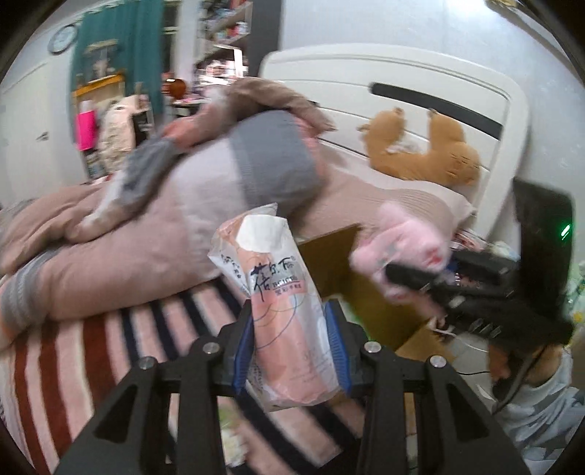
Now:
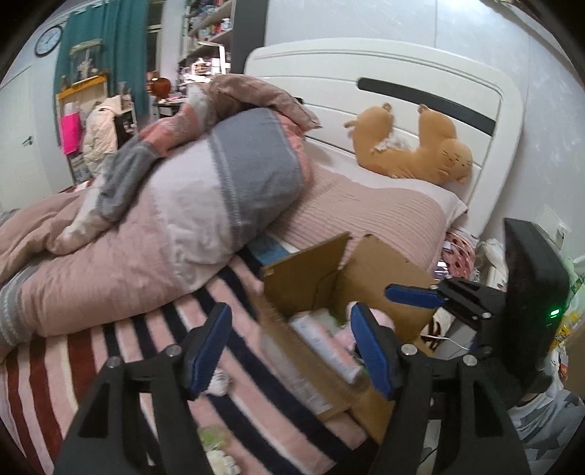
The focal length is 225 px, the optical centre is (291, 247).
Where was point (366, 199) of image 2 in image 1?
[377, 199]
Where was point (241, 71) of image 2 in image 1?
[256, 74]
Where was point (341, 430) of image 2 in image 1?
[348, 417]
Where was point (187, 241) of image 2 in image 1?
[207, 231]
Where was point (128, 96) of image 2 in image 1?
[145, 96]
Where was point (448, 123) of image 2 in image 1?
[456, 127]
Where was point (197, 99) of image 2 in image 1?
[219, 100]
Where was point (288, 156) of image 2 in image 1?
[304, 156]
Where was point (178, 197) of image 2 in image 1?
[200, 190]
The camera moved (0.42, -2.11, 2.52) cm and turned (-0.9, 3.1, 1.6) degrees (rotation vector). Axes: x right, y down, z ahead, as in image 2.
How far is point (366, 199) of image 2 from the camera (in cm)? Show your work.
Same point in image 1: (377, 199)
Lens distortion: too large to triangulate
Estimated depth: about 55.7 cm
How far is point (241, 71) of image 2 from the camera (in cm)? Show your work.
Same point in image 1: (256, 74)
Lens distortion: too large to triangulate
Estimated depth: about 112.2 cm
